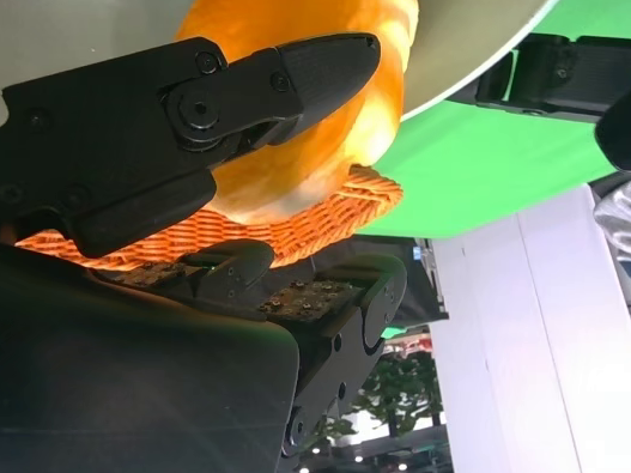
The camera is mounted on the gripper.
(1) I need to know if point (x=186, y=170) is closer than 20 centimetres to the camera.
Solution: Yes.
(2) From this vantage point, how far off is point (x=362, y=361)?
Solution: 11.4 centimetres.
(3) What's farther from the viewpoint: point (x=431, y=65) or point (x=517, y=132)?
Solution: Point (x=517, y=132).
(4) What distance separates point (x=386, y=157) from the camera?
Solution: 41.6 centimetres.
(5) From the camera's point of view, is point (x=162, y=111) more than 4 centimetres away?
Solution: Yes.
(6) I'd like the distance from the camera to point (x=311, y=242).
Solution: 38.1 centimetres.
